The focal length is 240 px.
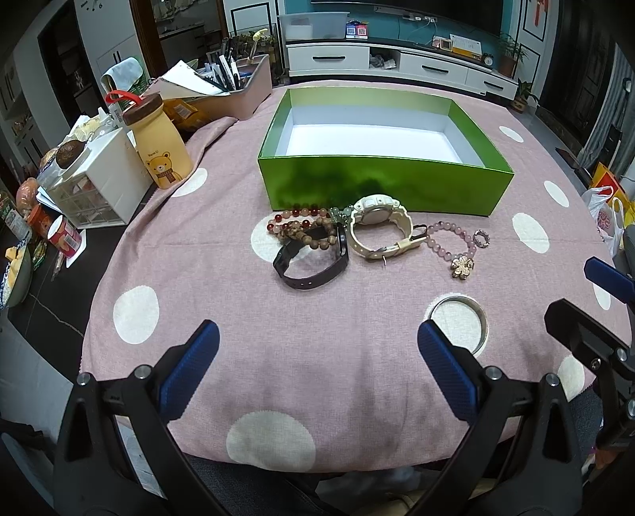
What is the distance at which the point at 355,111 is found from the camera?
34.9cm

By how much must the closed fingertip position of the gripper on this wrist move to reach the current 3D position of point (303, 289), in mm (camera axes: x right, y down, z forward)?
(-12, -1, 86)

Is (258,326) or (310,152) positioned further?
(310,152)

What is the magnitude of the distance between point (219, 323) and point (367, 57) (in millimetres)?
1929

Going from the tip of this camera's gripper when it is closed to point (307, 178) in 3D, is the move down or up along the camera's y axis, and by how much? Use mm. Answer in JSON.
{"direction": "up", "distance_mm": 105}

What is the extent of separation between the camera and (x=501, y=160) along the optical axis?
21.2cm

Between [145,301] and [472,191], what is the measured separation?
0.378 m

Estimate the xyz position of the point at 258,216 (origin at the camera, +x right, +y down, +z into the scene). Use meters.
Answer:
(-0.067, -0.039, 0.269)

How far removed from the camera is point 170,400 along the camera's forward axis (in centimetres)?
5.8

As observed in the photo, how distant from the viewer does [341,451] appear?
139mm

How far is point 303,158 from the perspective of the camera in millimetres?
208

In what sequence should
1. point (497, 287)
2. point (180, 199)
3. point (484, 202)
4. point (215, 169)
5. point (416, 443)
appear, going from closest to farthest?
1. point (416, 443)
2. point (497, 287)
3. point (484, 202)
4. point (180, 199)
5. point (215, 169)

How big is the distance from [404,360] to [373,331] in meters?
0.037

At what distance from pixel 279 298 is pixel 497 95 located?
2.570m

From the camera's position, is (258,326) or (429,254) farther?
(429,254)

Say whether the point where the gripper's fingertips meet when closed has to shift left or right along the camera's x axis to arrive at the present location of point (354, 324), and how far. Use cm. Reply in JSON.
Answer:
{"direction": "right", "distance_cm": 3.1}

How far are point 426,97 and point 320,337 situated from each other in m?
0.385

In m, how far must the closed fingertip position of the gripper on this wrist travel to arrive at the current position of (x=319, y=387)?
0.082

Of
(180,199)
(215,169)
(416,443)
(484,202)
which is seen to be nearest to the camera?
(416,443)

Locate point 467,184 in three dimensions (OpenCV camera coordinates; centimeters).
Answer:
(15.9, -7.1, 21.7)

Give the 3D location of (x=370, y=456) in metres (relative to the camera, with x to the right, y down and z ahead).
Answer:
(0.041, 0.157, 0.134)

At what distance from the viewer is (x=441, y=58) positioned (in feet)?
4.091

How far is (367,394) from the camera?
0.164m

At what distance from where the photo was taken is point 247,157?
335 millimetres

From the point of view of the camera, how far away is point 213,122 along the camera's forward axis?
0.375m

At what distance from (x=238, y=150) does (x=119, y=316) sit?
295 millimetres

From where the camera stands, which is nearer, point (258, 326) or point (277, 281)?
point (258, 326)
